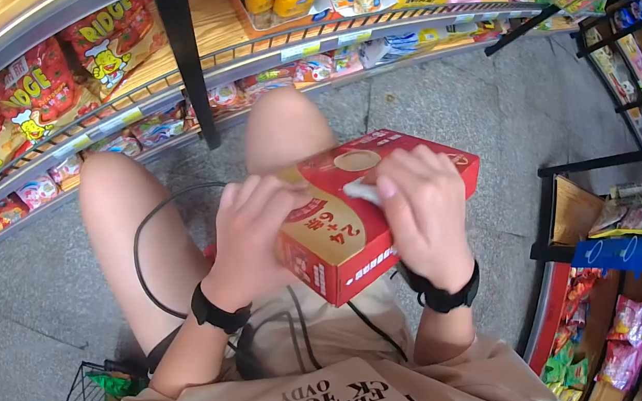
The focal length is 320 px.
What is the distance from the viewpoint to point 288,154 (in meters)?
0.395

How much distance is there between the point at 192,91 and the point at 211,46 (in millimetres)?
125

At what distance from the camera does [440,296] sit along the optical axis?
271 millimetres

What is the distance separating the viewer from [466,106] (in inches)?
43.30

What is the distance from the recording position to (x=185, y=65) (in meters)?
0.350

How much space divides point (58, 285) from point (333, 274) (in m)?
0.926

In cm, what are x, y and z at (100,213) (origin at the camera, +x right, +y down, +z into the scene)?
(-26.9, 1.8, 32.1)

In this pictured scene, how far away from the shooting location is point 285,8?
1.360 feet

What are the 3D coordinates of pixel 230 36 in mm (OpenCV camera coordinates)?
(-152, -288, 485)

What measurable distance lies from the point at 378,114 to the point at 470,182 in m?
0.686

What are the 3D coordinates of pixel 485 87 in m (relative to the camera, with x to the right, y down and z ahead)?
(0.707, -0.462, 1.142)

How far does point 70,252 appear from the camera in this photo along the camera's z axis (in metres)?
0.699

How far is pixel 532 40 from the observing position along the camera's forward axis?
4.382 ft

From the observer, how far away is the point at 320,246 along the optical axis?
0.233 meters

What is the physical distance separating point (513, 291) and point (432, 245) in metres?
1.244

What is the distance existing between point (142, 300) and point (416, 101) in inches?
39.82

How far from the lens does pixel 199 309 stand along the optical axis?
0.930 feet
